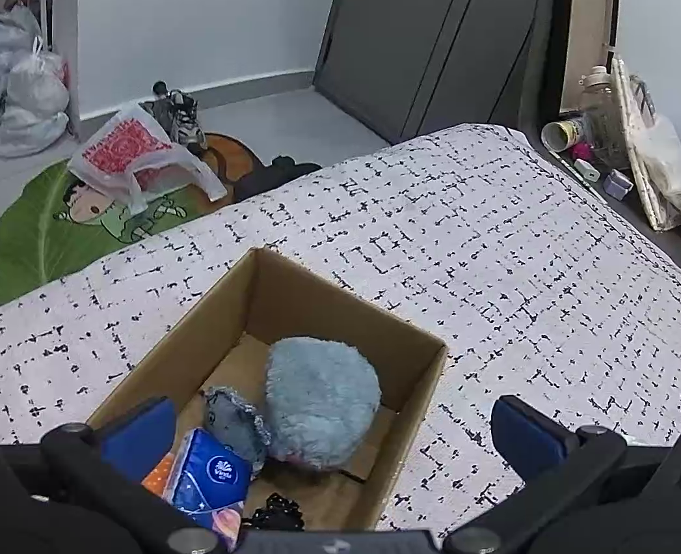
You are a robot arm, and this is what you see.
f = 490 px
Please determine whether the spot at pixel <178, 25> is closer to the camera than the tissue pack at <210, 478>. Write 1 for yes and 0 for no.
0
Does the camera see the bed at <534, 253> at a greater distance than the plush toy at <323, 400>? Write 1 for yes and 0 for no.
1
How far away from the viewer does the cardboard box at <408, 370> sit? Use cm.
32.8 cm.
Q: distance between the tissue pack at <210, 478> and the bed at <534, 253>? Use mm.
449 mm.
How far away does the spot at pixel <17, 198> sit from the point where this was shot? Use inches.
39.1 in.
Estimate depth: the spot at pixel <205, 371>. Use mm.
335 mm.
